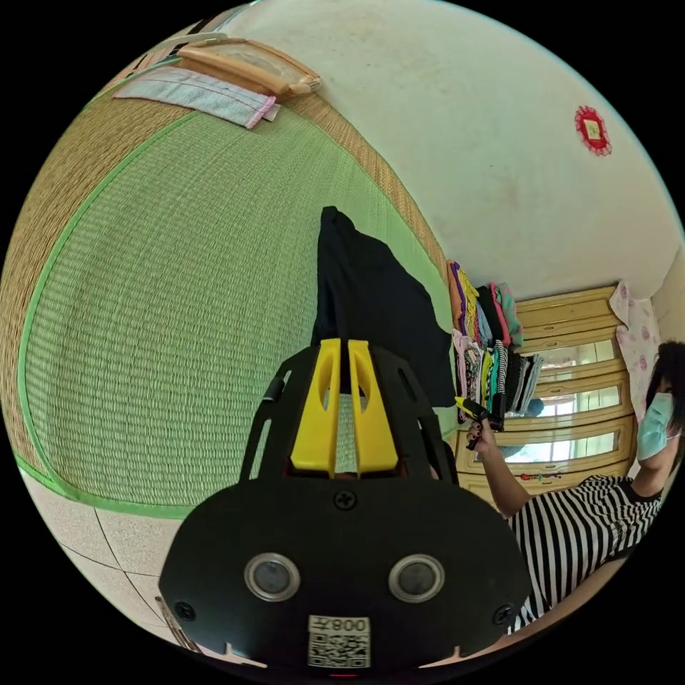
Prompt: Not the pixel distance, the real one: how far is the surface at (457,184) from the surface at (412,440) (centimetres)? Roughly is fine.
Response: 103 centimeters

Prompt: Along the viewing direction, how far away is the surface at (490,285) (centimetres)? Roughly is fine.
Response: 117 centimeters

Prompt: Estimate, in the real 3D scene, the distance from the surface at (280,258) to the surface at (490,285). Measure in centimetres. Roughly is fine.
Response: 150 centimeters

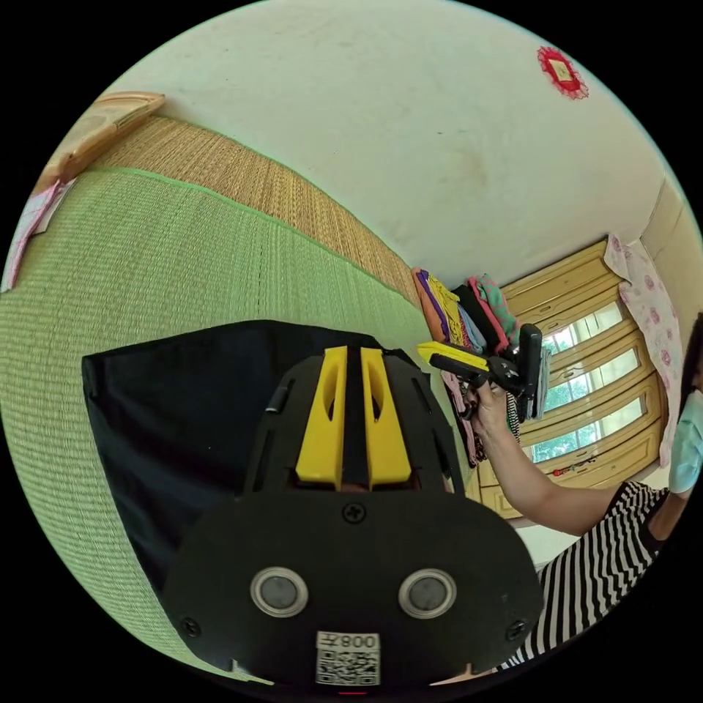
Prompt: Not the pixel distance, the real one: how far is the surface at (529,425) from the surface at (210,351) (centimetres)? Roughly is fine.
Response: 179 centimeters

Prompt: Along the viewing direction, how far away is the surface at (388,339) (centimetres)? Roughly is fine.
Response: 50 centimeters

Prompt: Estimate, in the real 3D scene, the distance from the surface at (236,273) to the surface at (213,257). Measure in centimetres. Roughly is fine.
Response: 4 centimeters

